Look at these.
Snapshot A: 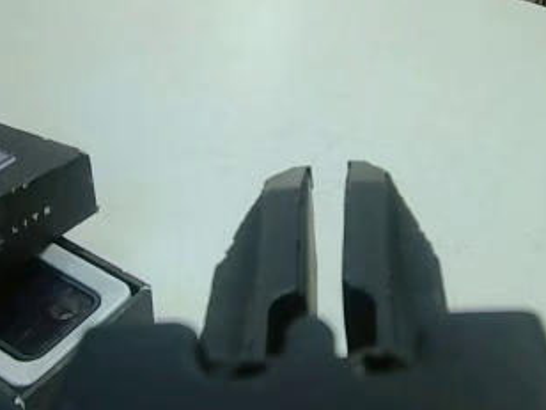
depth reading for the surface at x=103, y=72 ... 335 mm.
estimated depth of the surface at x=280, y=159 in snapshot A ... 279 mm.
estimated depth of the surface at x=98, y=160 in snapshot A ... 261 mm.
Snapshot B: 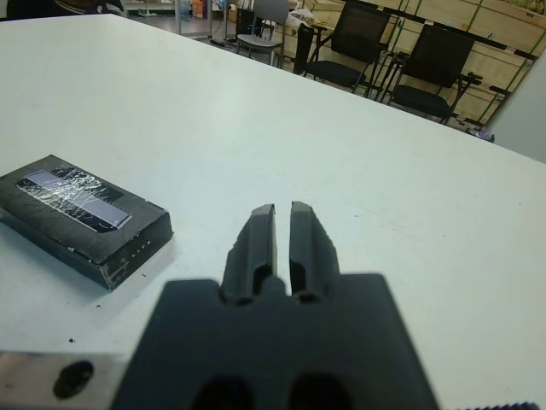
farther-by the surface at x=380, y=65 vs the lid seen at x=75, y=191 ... 1864 mm.
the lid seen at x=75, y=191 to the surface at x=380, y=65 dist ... 2420 mm.
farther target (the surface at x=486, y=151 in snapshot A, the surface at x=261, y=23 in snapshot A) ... The surface at x=261, y=23 in snapshot A.
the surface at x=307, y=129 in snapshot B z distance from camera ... 396 mm.
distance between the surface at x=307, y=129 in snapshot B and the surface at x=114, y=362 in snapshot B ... 367 mm.
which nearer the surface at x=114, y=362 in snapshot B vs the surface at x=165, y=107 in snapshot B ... The surface at x=114, y=362 in snapshot B.
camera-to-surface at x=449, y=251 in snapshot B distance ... 239 mm.
